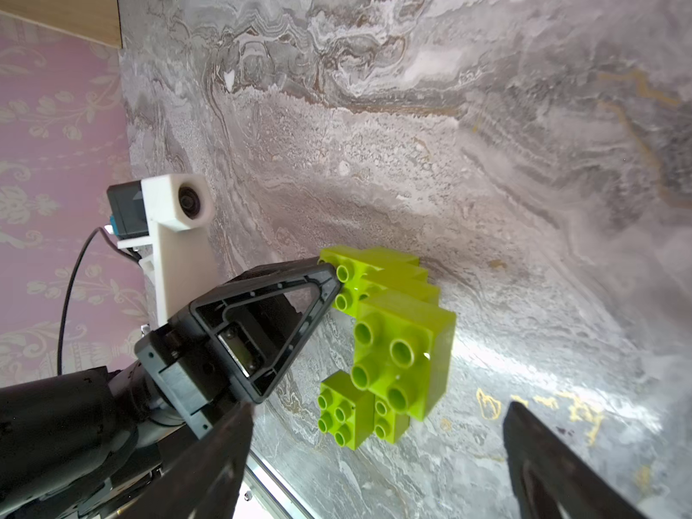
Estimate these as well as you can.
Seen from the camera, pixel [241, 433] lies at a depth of 97 millimetres.
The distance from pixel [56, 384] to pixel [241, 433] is 156 millimetres.
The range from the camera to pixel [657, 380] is 107 millimetres.
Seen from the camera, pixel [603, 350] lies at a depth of 118 millimetres.
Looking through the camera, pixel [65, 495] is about 204 millimetres away.
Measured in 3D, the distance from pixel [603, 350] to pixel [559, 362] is 19 millimetres.
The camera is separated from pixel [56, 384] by 183 millimetres.
